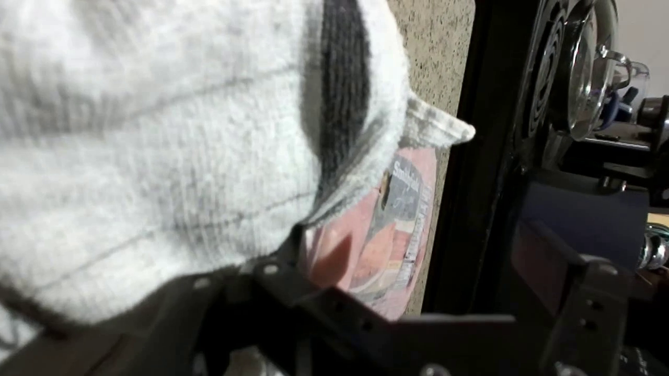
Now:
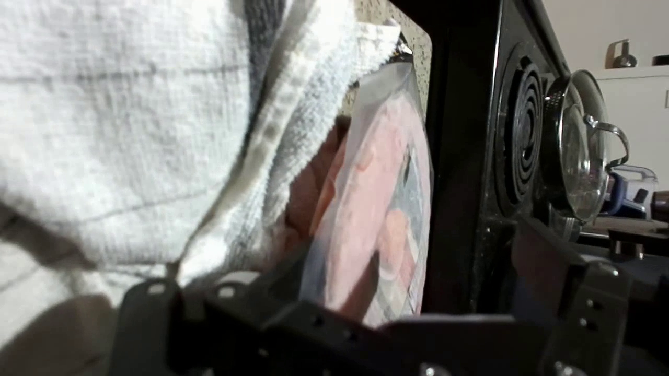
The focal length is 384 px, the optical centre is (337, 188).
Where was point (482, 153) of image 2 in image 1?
[511, 112]
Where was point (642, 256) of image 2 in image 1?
[624, 188]
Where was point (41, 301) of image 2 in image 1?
hidden
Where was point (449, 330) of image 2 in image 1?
on the gripper
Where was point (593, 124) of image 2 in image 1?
[604, 54]
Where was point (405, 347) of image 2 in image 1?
on the gripper
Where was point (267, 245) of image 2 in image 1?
hidden
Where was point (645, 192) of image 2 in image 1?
[635, 91]
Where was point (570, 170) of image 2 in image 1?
[575, 95]
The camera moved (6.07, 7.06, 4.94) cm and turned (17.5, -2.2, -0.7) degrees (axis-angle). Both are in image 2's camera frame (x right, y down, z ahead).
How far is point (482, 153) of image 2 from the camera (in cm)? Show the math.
In image 1: (511, 112)
Lens distortion: small
Without the rotation = (511, 112) rotated by (-17.5, 2.2, 0.7) degrees = (527, 232)
Shift in y = 232 − 153 = 79 px
Pixels from centre = 232 − 188 = 44 px
Depth = (focal length × move down − pixels from centre × move ahead) ÷ shift = (384 × 7.06 − 44 × 4.94) ÷ 79 = (2711.04 − 217.36) ÷ 79 = 2493.68 ÷ 79 = 31.6 cm
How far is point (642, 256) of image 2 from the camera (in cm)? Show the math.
In image 1: (624, 188)
Lens distortion: small
Without the rotation = (624, 188) rotated by (-17.5, 2.2, 0.7) degrees = (663, 315)
Shift in y = 315 − 256 = 59 px
Pixels from centre = 315 − 188 = 127 px
Depth = (focal length × move down − pixels from centre × move ahead) ÷ shift = (384 × 7.06 − 127 × 4.94) ÷ 59 = (2711.04 − 627.38) ÷ 59 = 2083.66 ÷ 59 = 35.3 cm
